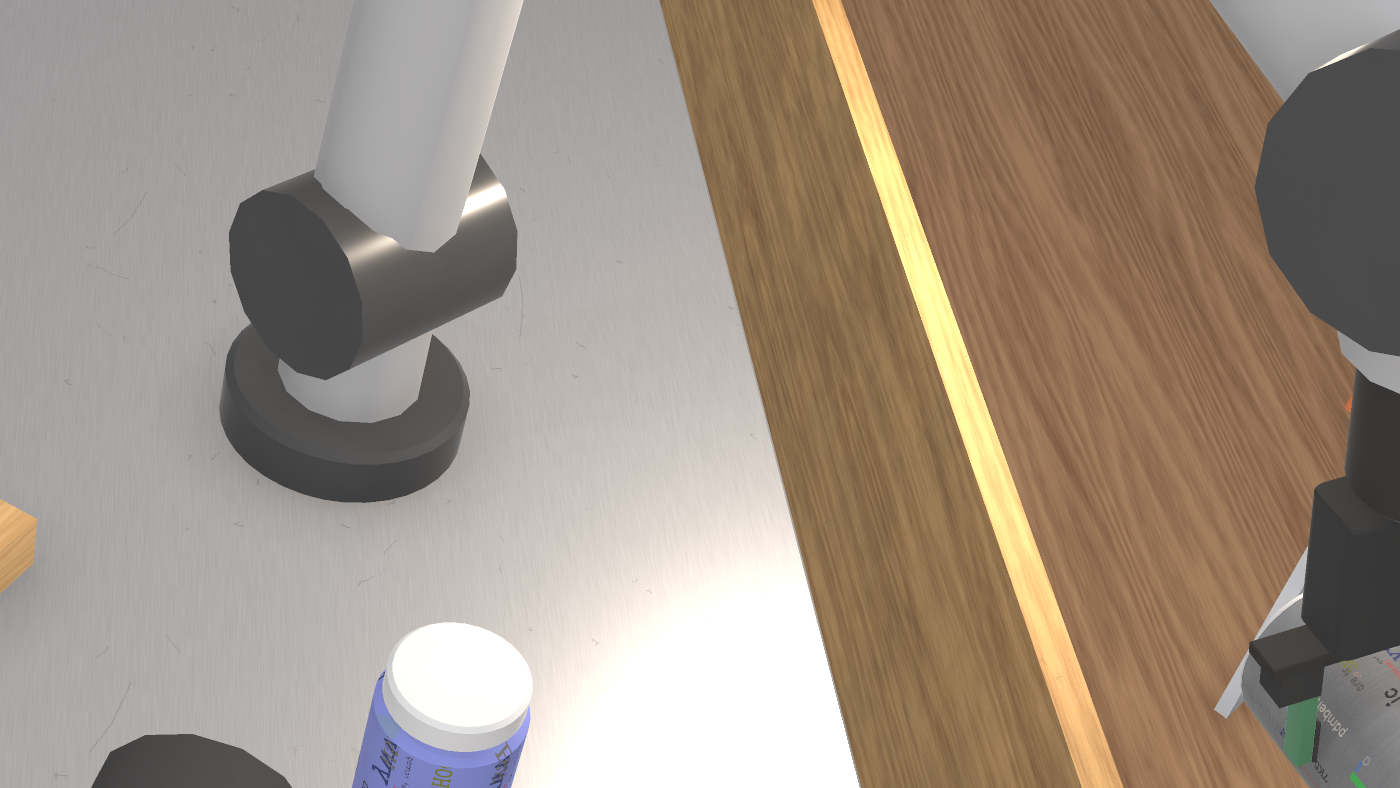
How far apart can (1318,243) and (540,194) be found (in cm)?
79.2

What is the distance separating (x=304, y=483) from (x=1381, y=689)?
1.858ft

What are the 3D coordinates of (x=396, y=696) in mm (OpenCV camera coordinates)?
(-121, 120, 938)

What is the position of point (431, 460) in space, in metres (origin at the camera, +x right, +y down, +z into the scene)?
(-0.138, 0.034, 1.218)

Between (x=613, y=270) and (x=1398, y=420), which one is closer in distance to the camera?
(x=1398, y=420)

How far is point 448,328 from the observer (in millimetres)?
1338

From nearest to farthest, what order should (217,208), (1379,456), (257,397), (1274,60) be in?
1. (1274,60)
2. (1379,456)
3. (257,397)
4. (217,208)

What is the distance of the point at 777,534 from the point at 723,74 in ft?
1.616

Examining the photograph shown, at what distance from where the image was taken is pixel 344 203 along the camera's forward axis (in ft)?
3.687

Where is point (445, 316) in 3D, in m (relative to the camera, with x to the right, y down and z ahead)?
(-0.127, -0.039, 1.180)

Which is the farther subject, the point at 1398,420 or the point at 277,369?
the point at 277,369

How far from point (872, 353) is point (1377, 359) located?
0.581 meters

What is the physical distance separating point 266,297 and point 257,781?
51.1 centimetres

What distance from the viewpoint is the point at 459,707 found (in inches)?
37.01

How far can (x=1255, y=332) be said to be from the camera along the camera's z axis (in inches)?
104.50

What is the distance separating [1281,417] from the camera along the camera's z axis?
2.543 metres

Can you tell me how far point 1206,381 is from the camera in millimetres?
2560

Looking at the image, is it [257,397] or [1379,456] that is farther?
[257,397]

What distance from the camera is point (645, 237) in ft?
4.756

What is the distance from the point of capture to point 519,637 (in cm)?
117.2

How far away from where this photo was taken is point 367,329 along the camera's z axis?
3.700ft

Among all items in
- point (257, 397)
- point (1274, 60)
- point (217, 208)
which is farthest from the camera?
point (217, 208)

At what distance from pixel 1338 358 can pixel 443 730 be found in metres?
1.916
